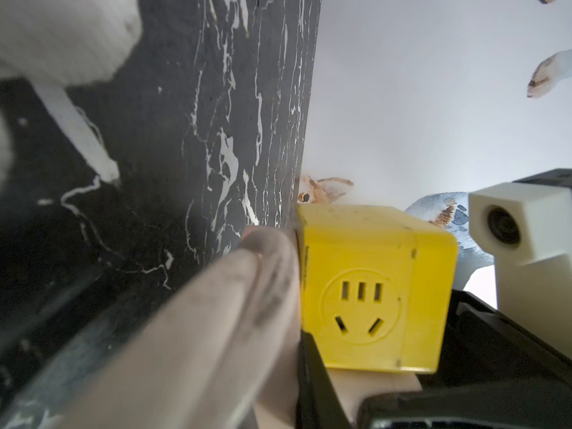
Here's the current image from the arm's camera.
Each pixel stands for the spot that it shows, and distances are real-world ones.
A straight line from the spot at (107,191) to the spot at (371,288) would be 98 mm long.
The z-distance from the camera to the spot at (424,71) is 392 mm.
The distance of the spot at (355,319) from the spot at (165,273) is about 83 mm.
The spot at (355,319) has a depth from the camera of 97 mm.
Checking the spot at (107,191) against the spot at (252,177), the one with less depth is the spot at (107,191).
